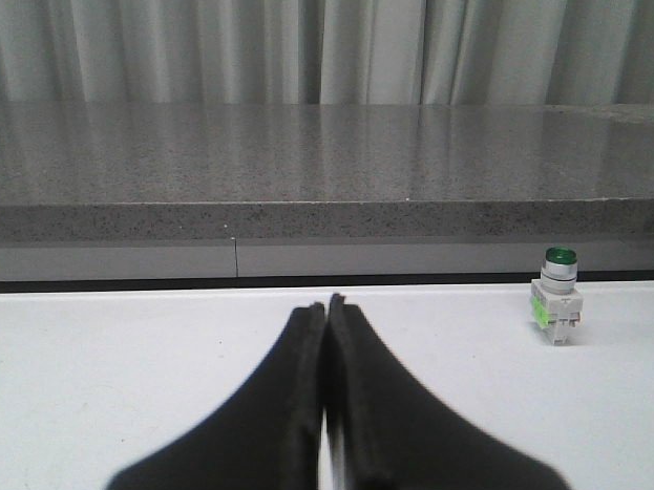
Checking: how far is the point at (238, 93) from my camera right now, in inches? No need to be exact. Spell it out.
Answer: Forty-three inches
How far off is the point at (455, 422) from whoever took this picture, in inches? No need to be exact. Spell it out.
Answer: Three inches
How far does the point at (238, 93) sit from the point at (455, 422), in inches? No need to be exact. Spell it out.
Answer: Forty-three inches
Given the point at (314, 54) and the point at (244, 441), return the one farther from the camera.
Answer: The point at (314, 54)
is the point at (202, 416) further away than 30 inches from cam
Reply YES or NO.
Answer: NO
Is the point at (511, 182) farther from the camera than the point at (287, 38), or is it the other way around?
Answer: The point at (287, 38)
